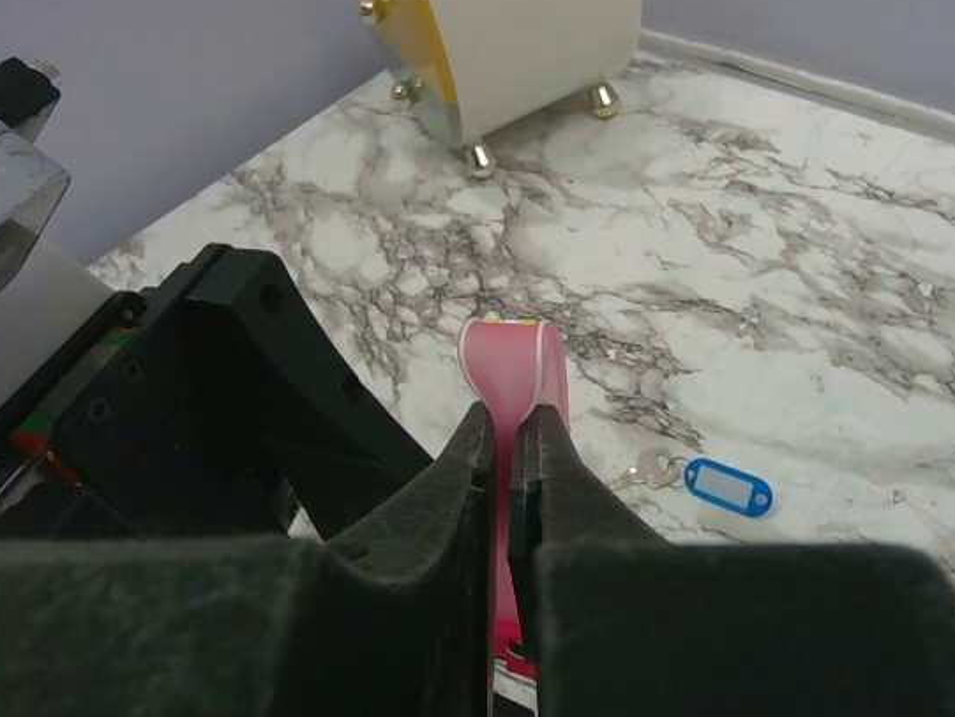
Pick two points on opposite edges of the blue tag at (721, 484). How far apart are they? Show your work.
Actual span ≈ 4.8 cm
Opposite edges: (686, 471), (771, 504)
Apparent span = sqrt((771 - 686)^2 + (504 - 471)^2) = 91 px
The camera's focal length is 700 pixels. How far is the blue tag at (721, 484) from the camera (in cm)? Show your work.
Depth = focal length * actual span / apparent span = 700 * 4.8 / 91 = 36.9 cm
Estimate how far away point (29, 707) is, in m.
0.030
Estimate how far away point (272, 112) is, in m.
0.735
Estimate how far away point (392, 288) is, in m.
0.538
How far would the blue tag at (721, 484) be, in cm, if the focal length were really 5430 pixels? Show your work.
Depth = focal length * actual span / apparent span = 5430 * 4.8 / 91 = 286.4 cm
